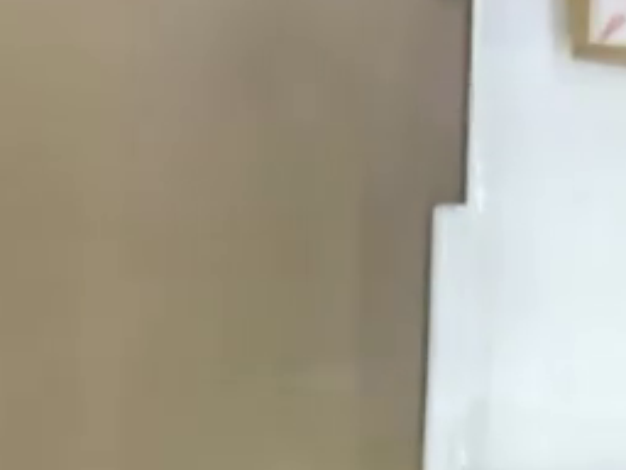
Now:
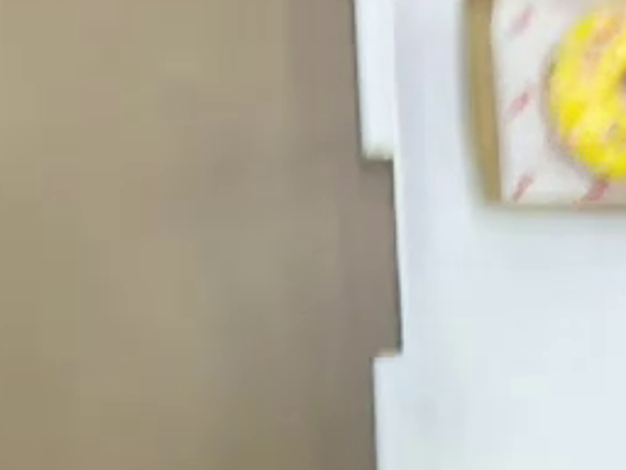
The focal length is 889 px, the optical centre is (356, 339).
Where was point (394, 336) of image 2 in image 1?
[458, 189]
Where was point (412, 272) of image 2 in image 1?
[484, 116]
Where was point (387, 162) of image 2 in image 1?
out of view
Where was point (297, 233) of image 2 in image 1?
[359, 61]
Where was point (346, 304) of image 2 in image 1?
[408, 141]
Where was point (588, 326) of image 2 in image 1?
out of view
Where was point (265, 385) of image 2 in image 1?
[316, 222]
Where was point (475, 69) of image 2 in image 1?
out of view
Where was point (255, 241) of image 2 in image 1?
[313, 66]
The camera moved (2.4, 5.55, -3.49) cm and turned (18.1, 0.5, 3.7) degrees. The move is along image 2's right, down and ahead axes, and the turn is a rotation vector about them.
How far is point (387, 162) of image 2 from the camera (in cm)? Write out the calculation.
Match in image 1: out of view, so can't triangulate
Depth by eye: about 45.3 cm
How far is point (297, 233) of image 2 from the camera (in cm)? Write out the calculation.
Match in image 1: (359, 61)
Lens distortion: too large to triangulate
Depth by eye: about 44.9 cm
